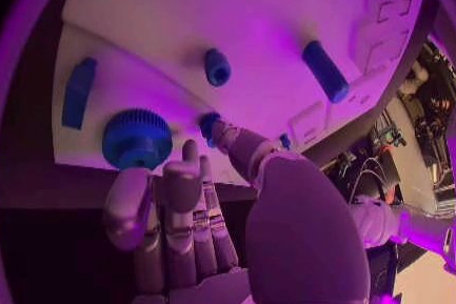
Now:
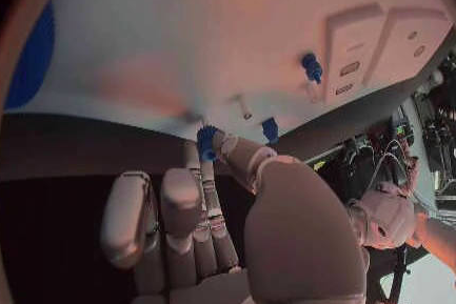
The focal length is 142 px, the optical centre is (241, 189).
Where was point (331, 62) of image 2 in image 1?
[296, 134]
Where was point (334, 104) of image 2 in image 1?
[308, 146]
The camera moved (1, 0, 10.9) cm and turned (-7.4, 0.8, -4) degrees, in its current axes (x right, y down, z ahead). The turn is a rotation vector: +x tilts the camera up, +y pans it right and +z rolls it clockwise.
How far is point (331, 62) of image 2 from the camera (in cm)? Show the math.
Match in image 1: (296, 134)
Lens distortion: too large to triangulate
Estimated depth: about 9.2 cm
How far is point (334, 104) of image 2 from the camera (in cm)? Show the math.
Match in image 1: (308, 146)
Lens distortion: too large to triangulate
Estimated depth: about 18.1 cm
